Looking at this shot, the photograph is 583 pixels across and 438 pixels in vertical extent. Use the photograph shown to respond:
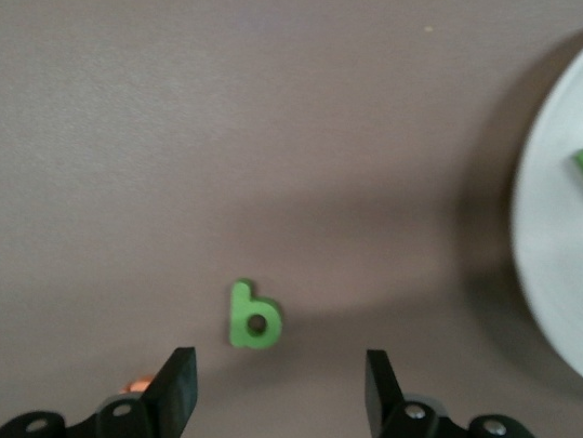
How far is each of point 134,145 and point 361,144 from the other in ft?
0.351

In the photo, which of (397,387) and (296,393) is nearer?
(397,387)

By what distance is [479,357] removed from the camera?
0.211 meters

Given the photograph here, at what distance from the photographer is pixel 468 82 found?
193 mm

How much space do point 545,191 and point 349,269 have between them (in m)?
0.100

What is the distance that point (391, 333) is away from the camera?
0.210 metres

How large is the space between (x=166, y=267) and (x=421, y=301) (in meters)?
0.127

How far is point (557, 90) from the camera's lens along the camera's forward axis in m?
0.166

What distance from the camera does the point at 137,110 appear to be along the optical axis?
0.647ft

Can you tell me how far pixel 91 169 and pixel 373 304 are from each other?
151 mm

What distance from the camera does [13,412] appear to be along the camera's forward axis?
21.7 centimetres

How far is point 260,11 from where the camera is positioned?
0.191m

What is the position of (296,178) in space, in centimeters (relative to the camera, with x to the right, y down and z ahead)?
(0.3, -1.9, 20.0)

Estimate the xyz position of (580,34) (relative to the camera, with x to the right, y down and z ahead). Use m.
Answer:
(0.136, -0.088, 0.189)

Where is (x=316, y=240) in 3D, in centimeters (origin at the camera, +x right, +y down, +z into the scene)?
(1.2, 1.1, 20.4)

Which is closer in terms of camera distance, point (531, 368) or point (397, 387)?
point (397, 387)

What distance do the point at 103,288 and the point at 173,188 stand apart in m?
0.061

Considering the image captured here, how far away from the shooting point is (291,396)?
0.705 ft

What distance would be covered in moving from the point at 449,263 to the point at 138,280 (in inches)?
6.02

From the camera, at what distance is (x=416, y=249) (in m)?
0.204

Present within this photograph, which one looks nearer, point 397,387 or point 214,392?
point 397,387
